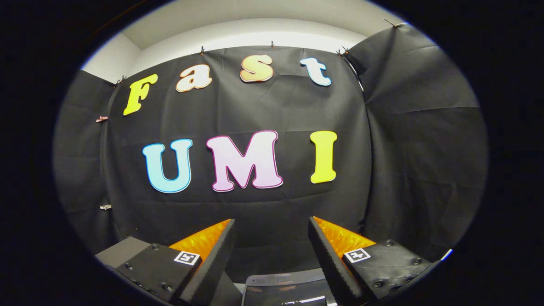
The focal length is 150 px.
Q: I'm checking: the booth wall at pixel (269, 108) further than 40 in from the camera? (Y/N)
A: N
Q: Compute the norm of the vector from the booth wall at pixel (269, 108) to the surface at (271, 222). Answer in inches.
A: 26.5
Q: From the surface at (331, 102), how far is the surface at (288, 75)? Answer in inches.
A: 11.9
